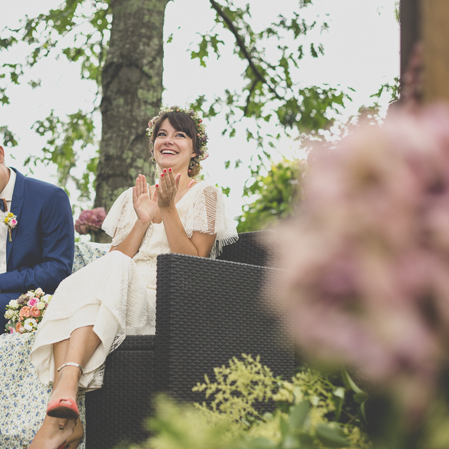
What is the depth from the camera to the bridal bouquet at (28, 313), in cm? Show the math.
Edge pixels: (5, 306), (47, 306)
Real span across the line of sight ≈ 19.1 cm
Apparent span = 47 − 5 = 42 px
Focal length ≈ 570 px
Distance = focal length × real span / apparent span = 570 × 19.1 / 42 = 259.2 cm
